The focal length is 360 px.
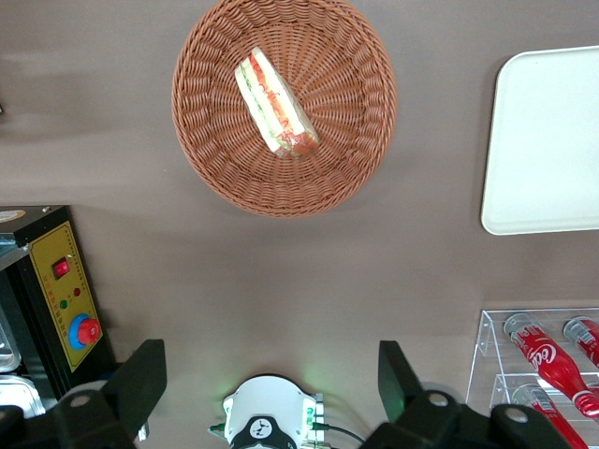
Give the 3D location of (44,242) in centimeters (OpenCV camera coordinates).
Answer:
(-38.2, 2.0, 53.4)

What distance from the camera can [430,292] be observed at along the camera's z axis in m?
0.63

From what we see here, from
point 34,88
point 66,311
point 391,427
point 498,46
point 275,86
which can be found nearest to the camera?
point 391,427

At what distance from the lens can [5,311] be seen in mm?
499

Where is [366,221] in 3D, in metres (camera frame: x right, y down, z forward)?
(0.104, -0.013, 0.587)

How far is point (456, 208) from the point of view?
0.57 meters

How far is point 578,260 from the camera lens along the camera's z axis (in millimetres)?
601

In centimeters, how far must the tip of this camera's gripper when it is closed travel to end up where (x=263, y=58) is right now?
39.2

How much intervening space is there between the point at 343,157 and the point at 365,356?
390 mm

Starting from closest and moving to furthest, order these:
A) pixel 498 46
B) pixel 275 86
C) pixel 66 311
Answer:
1. pixel 275 86
2. pixel 498 46
3. pixel 66 311

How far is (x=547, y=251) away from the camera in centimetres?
59.7

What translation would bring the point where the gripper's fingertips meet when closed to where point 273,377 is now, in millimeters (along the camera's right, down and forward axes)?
(-42, 232, 532)

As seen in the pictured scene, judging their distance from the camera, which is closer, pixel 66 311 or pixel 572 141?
pixel 572 141

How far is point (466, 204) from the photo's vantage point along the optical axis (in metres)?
0.57

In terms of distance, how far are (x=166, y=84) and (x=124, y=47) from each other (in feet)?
0.23

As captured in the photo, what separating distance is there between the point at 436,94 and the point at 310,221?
26.2 cm

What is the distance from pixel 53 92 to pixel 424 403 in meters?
0.63

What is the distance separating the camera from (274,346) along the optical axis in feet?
2.27

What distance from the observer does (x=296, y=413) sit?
2.176ft

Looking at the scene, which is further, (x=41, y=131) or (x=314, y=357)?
(x=314, y=357)

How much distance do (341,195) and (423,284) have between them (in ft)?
0.79

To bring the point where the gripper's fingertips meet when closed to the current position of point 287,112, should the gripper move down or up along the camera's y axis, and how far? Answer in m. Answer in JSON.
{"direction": "up", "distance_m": 0.187}

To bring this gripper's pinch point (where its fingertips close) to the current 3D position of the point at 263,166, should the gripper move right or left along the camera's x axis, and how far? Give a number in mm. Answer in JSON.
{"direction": "left", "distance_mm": 46}

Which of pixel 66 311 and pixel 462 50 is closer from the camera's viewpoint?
pixel 462 50

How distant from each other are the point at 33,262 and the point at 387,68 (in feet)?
1.80

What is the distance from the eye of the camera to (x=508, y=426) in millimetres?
92

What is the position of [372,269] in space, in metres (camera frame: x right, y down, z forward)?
(0.120, 0.069, 0.621)
